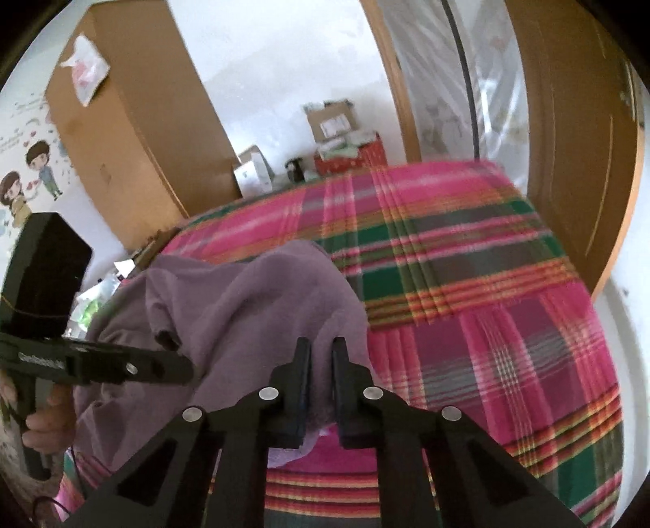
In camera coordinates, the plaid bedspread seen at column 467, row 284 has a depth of 18 centimeters.
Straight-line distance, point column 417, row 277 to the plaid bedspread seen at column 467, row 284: 5 centimeters.
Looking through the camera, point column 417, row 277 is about 21 centimeters away.
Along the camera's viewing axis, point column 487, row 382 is 12 centimeters out.
